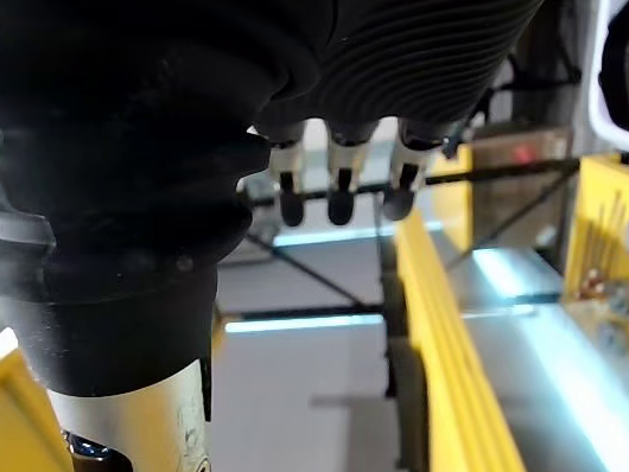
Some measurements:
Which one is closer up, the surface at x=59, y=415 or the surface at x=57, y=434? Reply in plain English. The surface at x=59, y=415 is closer.
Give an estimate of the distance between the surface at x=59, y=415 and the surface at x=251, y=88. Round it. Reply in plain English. roughly 3 inches
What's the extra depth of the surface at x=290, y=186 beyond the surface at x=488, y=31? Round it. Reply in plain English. Roughly 3 inches farther from the camera.
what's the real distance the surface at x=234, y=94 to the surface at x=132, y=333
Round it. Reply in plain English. Close to 2 inches.
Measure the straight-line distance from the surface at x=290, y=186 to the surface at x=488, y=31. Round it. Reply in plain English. I get 4 inches.
